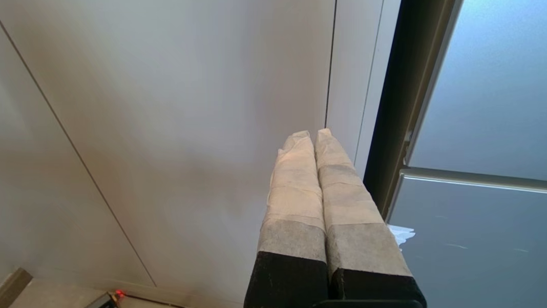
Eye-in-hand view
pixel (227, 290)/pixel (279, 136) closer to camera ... pixel (279, 136)
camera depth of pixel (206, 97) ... 49 cm
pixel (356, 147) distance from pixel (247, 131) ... 17 cm
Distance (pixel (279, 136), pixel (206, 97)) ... 12 cm
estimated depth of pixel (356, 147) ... 50 cm
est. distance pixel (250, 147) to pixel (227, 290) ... 56 cm
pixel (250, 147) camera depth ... 54 cm
